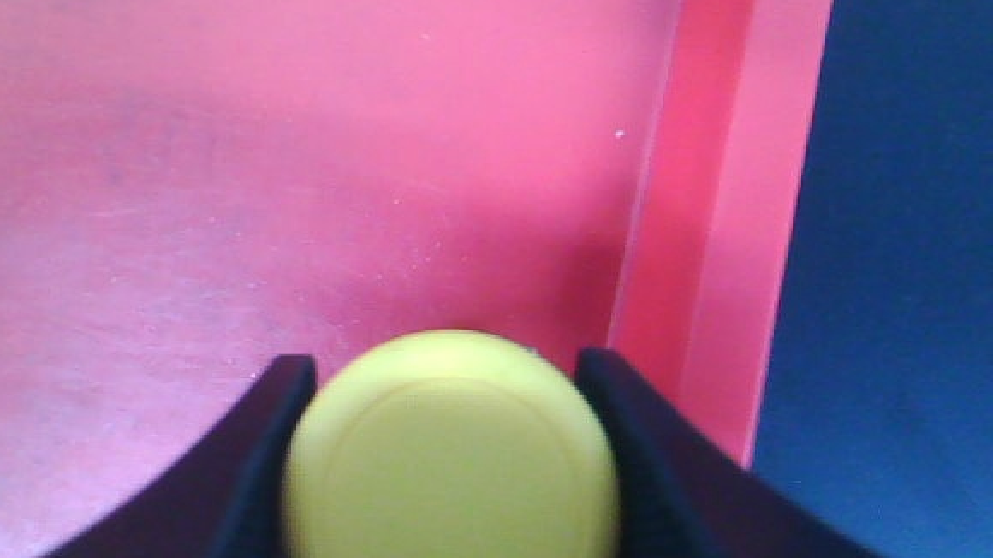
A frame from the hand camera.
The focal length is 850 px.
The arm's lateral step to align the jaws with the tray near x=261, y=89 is 4 cm to the left.
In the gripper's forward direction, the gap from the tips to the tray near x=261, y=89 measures 10 cm.
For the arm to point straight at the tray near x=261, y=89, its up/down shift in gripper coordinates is 2 cm up.
